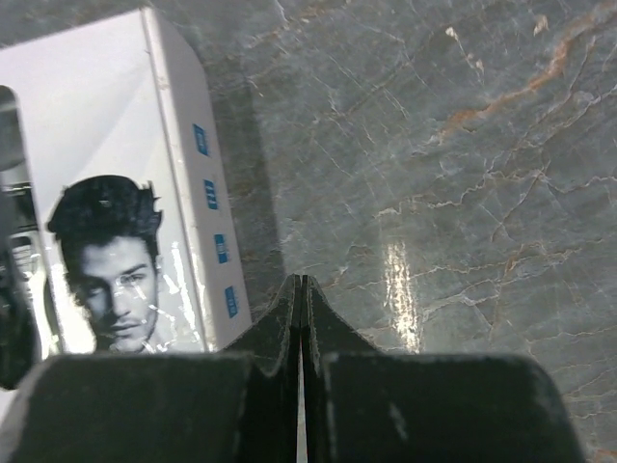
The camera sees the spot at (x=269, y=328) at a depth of 3.7 inches.
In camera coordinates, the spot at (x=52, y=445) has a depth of 1.2 inches.
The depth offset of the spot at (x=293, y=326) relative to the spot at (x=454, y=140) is -4.8 inches.
